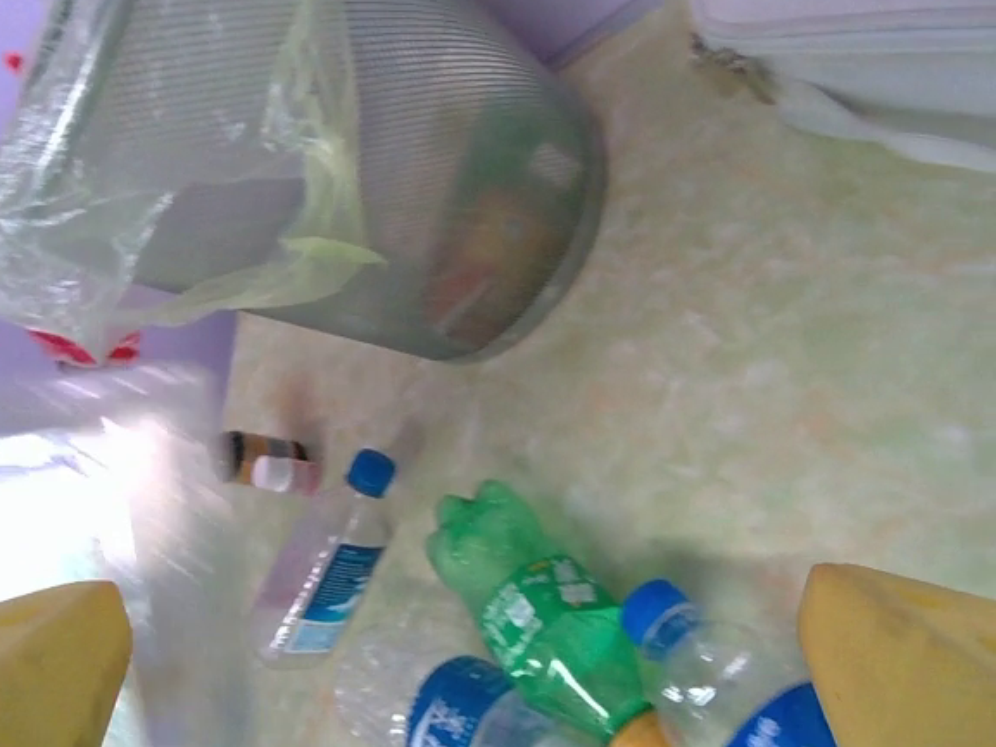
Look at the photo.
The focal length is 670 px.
With respect to the blue-capped bottle at 732,697, the fingertips show up on the left side of the frame.
The sideways direction that takes the gripper toward the green bottle at 549,623 is right.
